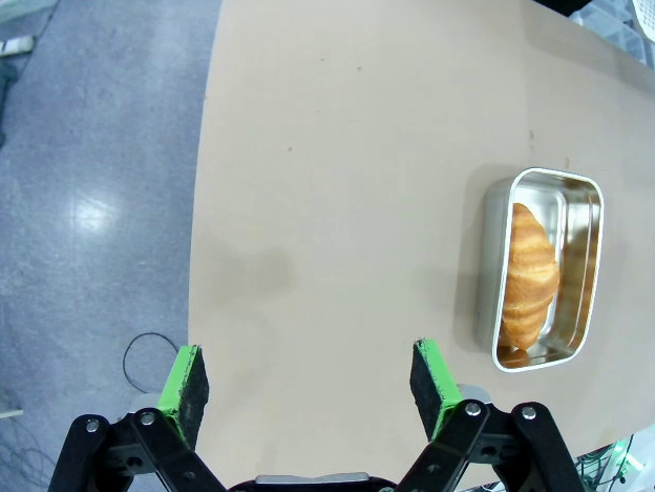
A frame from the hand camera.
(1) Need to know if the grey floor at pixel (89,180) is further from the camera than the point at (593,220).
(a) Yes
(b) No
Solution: a
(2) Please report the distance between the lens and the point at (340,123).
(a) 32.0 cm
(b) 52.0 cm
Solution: a
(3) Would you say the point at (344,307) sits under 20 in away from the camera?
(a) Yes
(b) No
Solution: a
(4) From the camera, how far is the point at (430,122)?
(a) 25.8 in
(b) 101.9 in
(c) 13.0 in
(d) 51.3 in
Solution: c
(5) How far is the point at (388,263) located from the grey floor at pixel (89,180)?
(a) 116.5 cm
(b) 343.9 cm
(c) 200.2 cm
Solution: a
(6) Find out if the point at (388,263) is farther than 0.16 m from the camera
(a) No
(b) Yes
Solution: b
